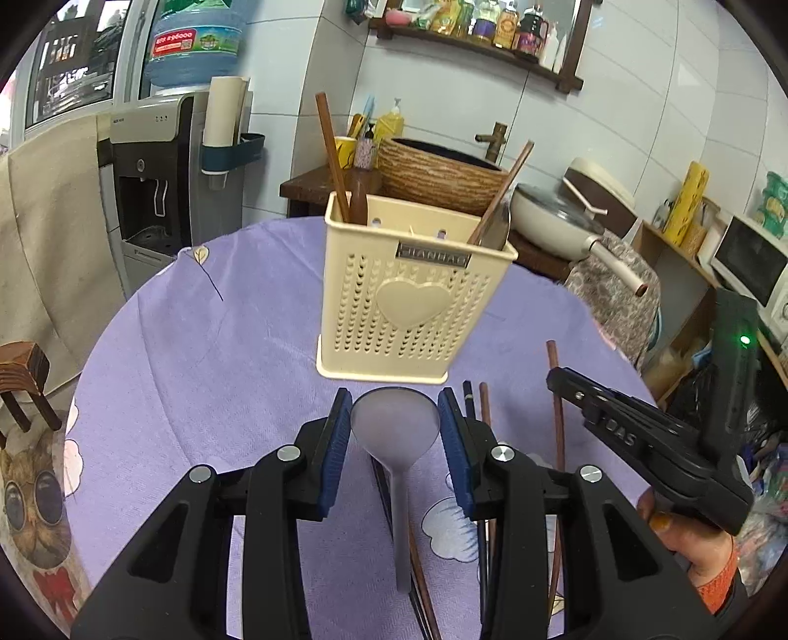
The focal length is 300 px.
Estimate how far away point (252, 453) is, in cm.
20.0
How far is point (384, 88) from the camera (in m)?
0.866
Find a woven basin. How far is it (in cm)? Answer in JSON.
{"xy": [439, 173], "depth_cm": 64.7}
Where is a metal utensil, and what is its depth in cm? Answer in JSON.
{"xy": [495, 229], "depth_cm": 23.6}
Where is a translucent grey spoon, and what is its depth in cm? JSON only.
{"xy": [397, 433], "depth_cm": 12.4}
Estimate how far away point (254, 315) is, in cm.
31.0
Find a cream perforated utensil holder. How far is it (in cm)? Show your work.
Pixel: (409, 296)
Edges: (323, 285), (491, 295)
Apparent span = sqrt((491 - 323)**2 + (295 - 285)**2) = 168 px
Physical span ~ 12.9 cm
Distance = focal length * physical span / apparent span = 300 * 12.9 / 168 = 23.0 cm
